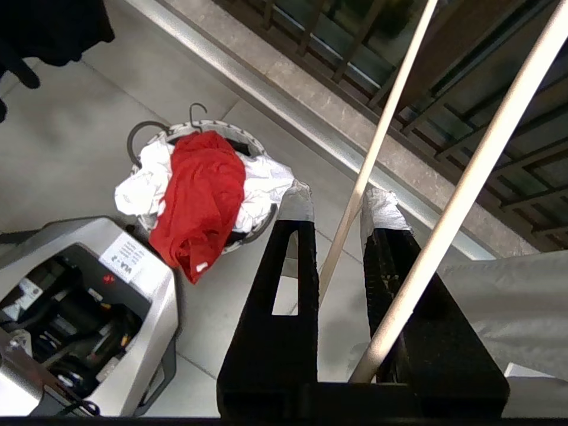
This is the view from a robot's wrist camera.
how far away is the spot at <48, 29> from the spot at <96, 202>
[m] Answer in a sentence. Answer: Going straight from the spot at <96, 202> to the spot at <48, 29> covers 0.70 metres.
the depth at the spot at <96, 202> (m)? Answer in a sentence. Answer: The camera is separated from the spot at <96, 202> by 1.37 metres.
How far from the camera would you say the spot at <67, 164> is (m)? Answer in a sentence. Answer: The image puts the spot at <67, 164> at a depth of 1.37 metres.
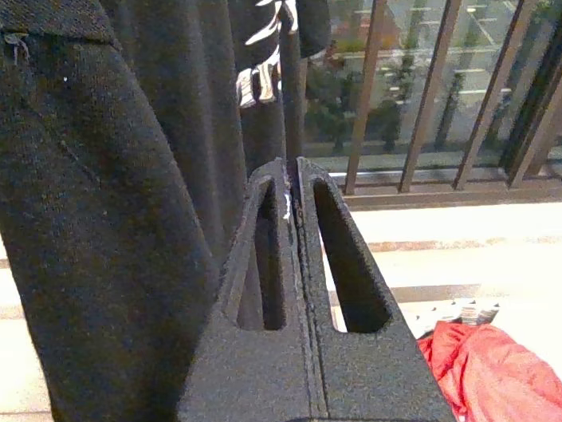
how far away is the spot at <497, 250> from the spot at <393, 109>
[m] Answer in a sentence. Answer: Going straight from the spot at <393, 109> to the spot at <497, 250> covers 0.48 metres.
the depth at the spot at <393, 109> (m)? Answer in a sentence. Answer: The camera is separated from the spot at <393, 109> by 1.13 metres.
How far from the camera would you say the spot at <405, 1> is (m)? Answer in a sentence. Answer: The image puts the spot at <405, 1> at a depth of 0.95 metres.
